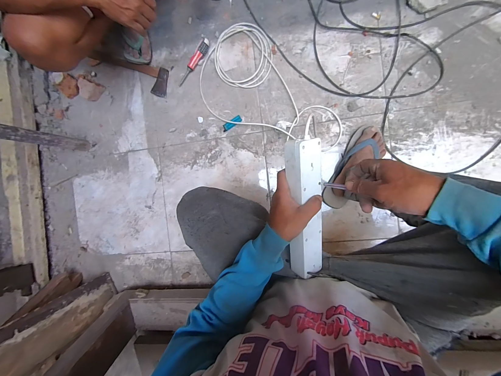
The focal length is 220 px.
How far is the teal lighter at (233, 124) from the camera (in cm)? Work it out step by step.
Edge pixels: (223, 131), (241, 118)
Actual size across the line of sight ≈ 7.9 cm
Size in the image = √((241 - 223)² + (131 - 118)²) = 22 px
Distance from the camera = focal length × actual size / size in the image = 220 × 7.9 / 22 = 79.0 cm
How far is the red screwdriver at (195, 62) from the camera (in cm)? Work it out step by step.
Edge pixels: (208, 39), (180, 86)
Actual size across the line of sight ≈ 18.9 cm
Size in the image = √((208 - 180)² + (86 - 39)²) = 55 px
Distance from the camera = focal length × actual size / size in the image = 220 × 18.9 / 55 = 75.6 cm
